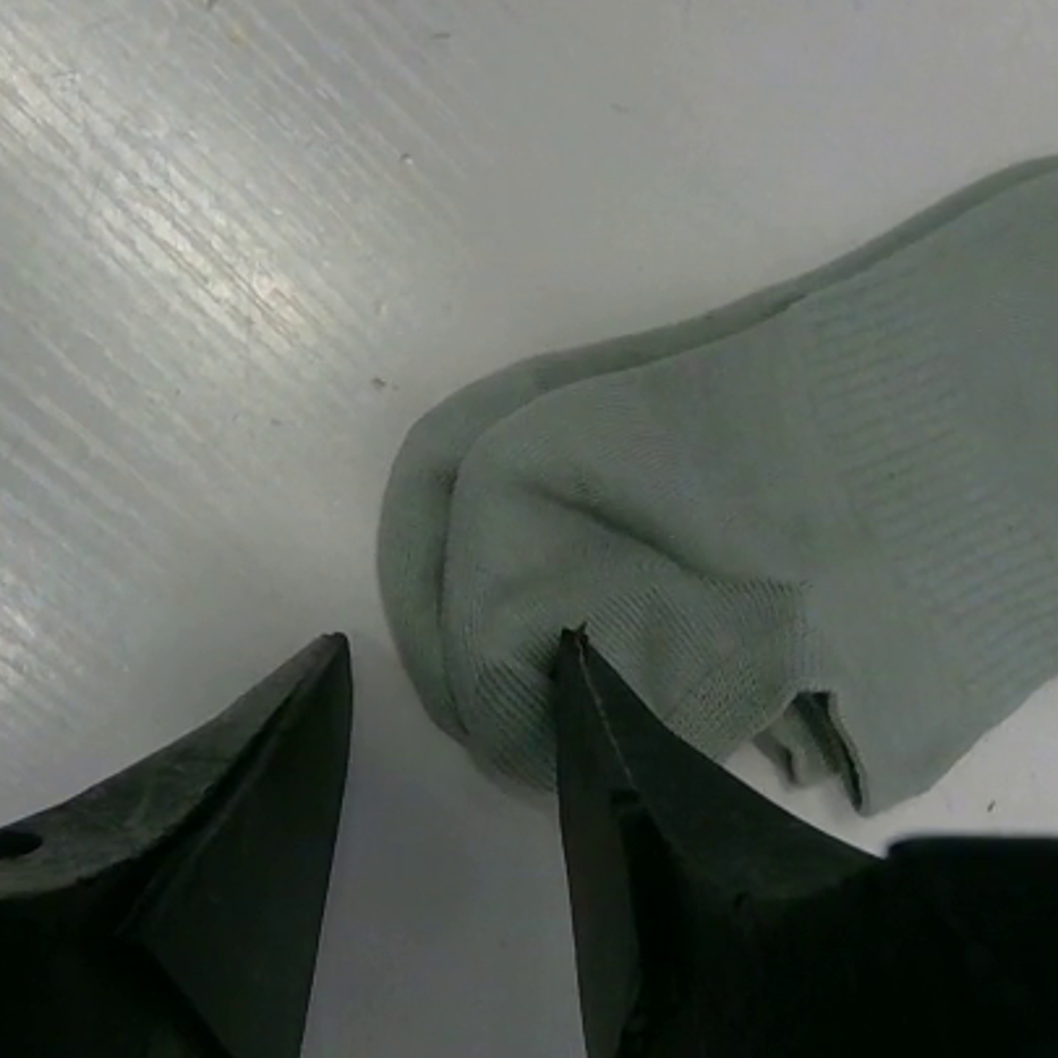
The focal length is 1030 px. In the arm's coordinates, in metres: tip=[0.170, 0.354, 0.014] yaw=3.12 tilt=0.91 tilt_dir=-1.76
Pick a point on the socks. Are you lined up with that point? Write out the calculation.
Socks: at (884, 492)
Spot straight below the gripper: (447, 664)
Offset right in the picture ≈ 0.072 m
Offset up in the picture ≈ 0.027 m
Picture right, in the arm's axes = (cos(yaw), sin(yaw)) = (cos(3.12), sin(3.12)) = (-1.000, 0.022)
Picture up, in the arm's axes = (-sin(yaw), cos(yaw)) = (-0.022, -1.000)
Move = offset right × picture right + offset up × picture up = 0.072 × (-1.000, 0.022) + 0.027 × (-0.022, -1.000) = (-0.073, -0.025) m
New position = tip + move = (0.170, 0.354) + (-0.073, -0.025) = (0.097, 0.329) m
Length of the move = √((-0.073)² + (-0.025)²) = 0.077 m
Lined up (within 0.02 m)? 0.077 ≥ 0.02, so no
